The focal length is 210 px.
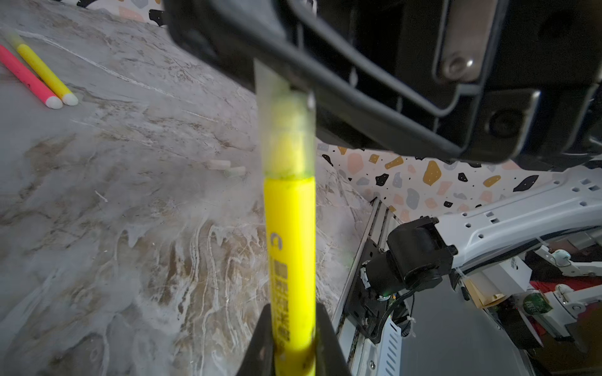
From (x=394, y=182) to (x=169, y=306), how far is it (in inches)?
23.88

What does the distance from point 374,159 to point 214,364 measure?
58.2 centimetres

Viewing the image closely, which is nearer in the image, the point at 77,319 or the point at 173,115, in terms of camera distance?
the point at 77,319

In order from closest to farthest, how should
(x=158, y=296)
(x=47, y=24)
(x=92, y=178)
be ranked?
(x=158, y=296), (x=92, y=178), (x=47, y=24)

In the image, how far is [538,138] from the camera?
0.066 meters

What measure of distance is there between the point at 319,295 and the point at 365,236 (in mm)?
215

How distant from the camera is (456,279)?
1.973 feet

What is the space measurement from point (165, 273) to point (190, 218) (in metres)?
0.072

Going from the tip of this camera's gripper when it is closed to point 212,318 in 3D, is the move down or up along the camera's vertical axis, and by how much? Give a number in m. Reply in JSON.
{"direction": "down", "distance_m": 0.072}

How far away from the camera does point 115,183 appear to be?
256 mm

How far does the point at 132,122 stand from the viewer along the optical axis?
321mm

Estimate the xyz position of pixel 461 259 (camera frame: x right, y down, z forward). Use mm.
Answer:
(227, 81, 295)

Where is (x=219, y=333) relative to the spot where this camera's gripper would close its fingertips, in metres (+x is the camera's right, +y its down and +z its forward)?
(-0.083, 0.084, 0.131)

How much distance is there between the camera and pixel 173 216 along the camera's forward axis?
27.1cm

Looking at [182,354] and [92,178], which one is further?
[92,178]

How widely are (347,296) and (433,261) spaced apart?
142 millimetres

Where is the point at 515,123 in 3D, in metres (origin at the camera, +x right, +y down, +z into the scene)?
(0.064, -0.020, 0.062)

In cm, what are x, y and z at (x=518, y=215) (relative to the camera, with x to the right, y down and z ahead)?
(29.4, 2.2, 28.2)

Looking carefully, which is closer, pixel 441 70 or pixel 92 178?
pixel 441 70

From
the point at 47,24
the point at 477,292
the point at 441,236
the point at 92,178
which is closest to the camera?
the point at 92,178

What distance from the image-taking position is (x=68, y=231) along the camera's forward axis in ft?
0.673

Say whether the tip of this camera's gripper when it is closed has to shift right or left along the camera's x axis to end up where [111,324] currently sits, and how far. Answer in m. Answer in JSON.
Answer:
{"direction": "left", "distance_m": 0.163}

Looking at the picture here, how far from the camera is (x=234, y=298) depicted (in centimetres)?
25.5

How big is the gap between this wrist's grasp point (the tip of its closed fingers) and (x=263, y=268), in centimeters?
21.6

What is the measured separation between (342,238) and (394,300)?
14.4 centimetres

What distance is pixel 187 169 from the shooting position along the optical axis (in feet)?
1.070

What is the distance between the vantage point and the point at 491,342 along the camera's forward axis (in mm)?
535
